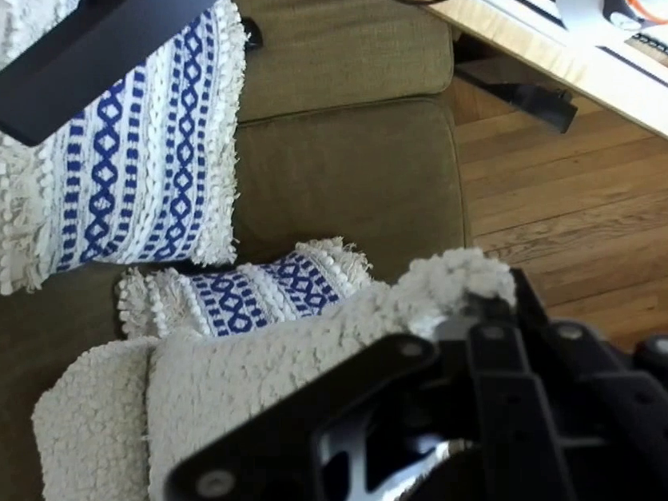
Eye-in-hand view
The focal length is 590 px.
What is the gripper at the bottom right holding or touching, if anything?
It appears to be gripping a corner of a fluffy, cream-colored textile.
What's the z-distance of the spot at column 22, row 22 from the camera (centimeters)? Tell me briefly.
Depth: 72.9 centimeters.
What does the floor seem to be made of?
Wooden planks
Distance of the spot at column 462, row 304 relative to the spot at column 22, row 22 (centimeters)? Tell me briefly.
Estimated: 76.3 centimeters.
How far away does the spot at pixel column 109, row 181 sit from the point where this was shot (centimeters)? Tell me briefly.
Close to 82.2 centimeters.
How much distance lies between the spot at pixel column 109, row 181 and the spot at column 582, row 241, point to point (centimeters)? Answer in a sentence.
It comes to 134.4 centimeters.
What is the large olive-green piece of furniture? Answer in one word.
Couch
